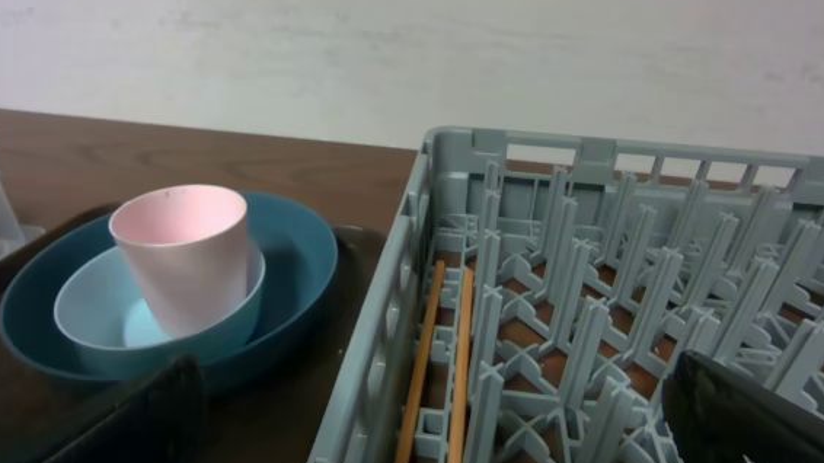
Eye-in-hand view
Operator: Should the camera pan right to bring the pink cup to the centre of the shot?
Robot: no
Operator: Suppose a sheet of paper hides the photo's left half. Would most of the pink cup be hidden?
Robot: yes
